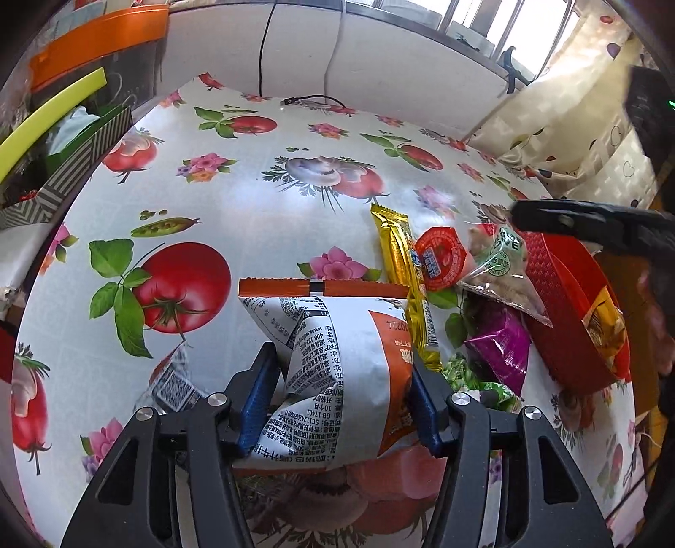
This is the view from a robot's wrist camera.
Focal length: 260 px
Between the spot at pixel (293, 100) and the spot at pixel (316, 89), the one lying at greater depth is the spot at pixel (316, 89).
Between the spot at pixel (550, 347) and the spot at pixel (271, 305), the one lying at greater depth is the spot at pixel (550, 347).
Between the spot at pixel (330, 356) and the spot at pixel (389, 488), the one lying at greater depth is the spot at pixel (389, 488).
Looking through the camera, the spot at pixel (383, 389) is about 76 millimetres away.
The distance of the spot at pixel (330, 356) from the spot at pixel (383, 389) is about 20 millimetres.
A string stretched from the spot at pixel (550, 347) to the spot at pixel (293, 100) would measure 469 millimetres.
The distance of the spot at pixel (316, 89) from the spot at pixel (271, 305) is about 507 millimetres.
